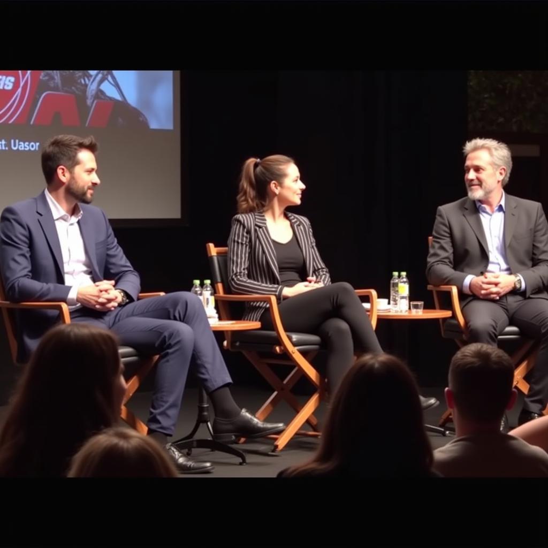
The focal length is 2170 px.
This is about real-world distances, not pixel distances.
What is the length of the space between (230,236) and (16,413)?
6026mm

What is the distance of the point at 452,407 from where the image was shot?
5.10 m

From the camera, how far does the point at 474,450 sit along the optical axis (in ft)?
15.5

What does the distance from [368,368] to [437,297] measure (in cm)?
686

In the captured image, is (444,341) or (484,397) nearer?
(484,397)

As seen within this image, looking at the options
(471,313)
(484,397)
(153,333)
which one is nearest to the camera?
(484,397)

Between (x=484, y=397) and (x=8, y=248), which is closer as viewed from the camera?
(x=484, y=397)

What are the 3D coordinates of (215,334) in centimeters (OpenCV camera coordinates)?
(-39, 40, 1445)

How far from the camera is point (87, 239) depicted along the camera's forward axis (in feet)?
32.1

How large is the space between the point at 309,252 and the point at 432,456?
6614mm

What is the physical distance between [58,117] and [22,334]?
4331mm

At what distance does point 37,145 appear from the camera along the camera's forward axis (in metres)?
13.2

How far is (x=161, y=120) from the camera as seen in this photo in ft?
46.4

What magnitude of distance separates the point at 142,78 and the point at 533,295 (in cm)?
378

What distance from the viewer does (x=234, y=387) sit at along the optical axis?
14.7 metres

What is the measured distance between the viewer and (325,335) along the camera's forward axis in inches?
398

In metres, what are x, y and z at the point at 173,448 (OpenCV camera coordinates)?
(-0.42, 0.72, 8.96)

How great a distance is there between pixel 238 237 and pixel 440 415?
7.15 ft

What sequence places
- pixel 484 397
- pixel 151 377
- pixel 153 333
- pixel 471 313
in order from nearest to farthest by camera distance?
pixel 484 397, pixel 153 333, pixel 471 313, pixel 151 377

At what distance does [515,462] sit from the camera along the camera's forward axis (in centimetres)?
468

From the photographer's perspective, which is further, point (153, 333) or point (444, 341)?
point (444, 341)

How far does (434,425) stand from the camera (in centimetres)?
1142

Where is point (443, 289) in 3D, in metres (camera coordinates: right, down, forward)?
(0.85, 0.08, 10.87)
